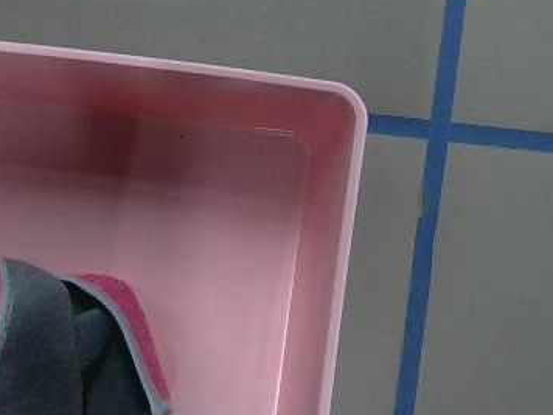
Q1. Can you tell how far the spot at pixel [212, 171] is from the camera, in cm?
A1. 36.7 centimetres

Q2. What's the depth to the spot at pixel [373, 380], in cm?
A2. 37.4 centimetres

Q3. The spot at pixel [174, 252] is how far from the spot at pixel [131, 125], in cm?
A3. 7.0 centimetres

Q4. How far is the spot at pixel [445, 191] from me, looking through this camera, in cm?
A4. 37.7 centimetres

